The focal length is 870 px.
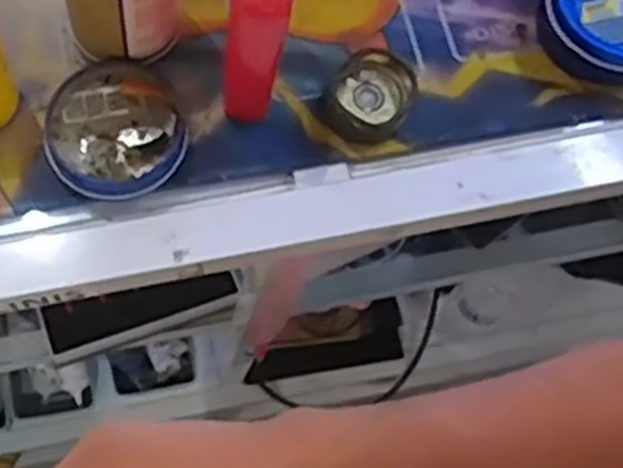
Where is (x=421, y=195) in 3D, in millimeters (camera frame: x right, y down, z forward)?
(49, -18, 416)

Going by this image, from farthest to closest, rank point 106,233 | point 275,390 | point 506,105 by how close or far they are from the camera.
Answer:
point 275,390
point 506,105
point 106,233

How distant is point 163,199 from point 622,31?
8.73 inches

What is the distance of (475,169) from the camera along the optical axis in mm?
420

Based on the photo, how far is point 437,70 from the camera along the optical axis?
433 mm

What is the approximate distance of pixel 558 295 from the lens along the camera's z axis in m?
1.15

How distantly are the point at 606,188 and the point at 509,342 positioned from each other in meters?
0.77

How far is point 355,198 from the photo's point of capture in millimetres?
412

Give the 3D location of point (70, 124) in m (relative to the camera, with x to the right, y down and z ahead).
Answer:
(-0.109, -0.050, 0.384)

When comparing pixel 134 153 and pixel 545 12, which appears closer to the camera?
pixel 134 153

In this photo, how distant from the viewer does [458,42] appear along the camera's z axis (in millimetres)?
438

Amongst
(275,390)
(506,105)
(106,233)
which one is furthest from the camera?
(275,390)

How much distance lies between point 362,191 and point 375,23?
8.6cm

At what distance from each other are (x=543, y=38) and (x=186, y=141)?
0.18 metres

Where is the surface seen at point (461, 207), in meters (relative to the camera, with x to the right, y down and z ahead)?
(0.066, -0.013, 0.418)

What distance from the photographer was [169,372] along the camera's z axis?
1.07 metres

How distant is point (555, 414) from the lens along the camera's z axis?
16.57 inches

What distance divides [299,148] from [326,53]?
0.05 meters

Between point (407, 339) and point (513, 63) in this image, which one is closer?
point (513, 63)

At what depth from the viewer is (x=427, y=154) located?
41.8 centimetres

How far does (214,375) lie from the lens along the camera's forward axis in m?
1.09

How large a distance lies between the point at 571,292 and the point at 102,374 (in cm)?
58.0
